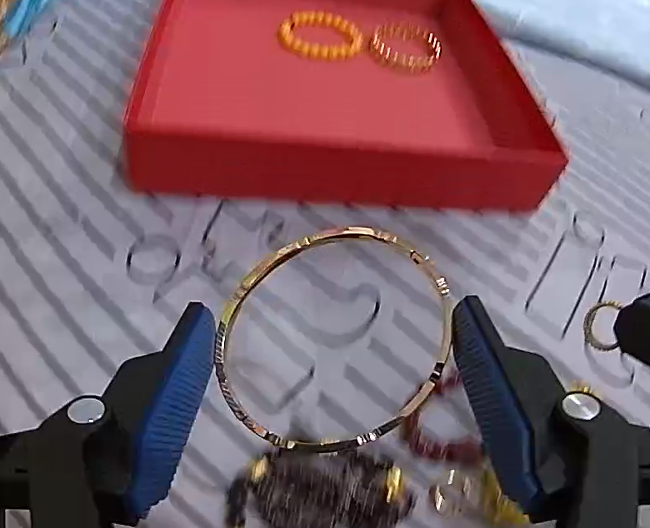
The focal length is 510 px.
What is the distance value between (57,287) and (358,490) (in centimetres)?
15.9

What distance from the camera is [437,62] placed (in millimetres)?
384

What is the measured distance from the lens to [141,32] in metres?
0.34

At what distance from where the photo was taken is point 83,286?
0.22m

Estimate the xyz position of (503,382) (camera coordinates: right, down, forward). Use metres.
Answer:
(0.032, 0.023, 0.089)

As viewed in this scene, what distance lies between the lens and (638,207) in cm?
33.2

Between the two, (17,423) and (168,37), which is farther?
(168,37)

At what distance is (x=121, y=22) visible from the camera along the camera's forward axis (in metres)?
0.34

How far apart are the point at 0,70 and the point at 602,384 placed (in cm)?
42.2

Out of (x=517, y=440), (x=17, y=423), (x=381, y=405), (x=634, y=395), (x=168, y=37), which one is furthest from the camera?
(x=168, y=37)

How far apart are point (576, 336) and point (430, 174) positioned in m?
0.12

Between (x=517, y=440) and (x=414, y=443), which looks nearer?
(x=517, y=440)

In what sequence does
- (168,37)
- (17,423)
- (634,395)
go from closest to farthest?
(17,423) < (634,395) < (168,37)

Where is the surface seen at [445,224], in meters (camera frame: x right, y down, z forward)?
(0.068, -0.022, 0.286)

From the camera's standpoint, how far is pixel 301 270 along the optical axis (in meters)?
0.25

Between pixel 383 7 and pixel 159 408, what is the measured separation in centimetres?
41.8

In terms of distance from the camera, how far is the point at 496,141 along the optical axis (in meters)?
0.34

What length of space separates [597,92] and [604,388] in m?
0.31

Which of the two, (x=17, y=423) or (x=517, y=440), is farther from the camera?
(x=17, y=423)

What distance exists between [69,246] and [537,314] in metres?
0.24

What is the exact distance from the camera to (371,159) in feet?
0.81

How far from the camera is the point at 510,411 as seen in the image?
8.3cm

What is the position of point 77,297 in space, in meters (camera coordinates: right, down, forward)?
(-0.113, 0.019, 0.216)
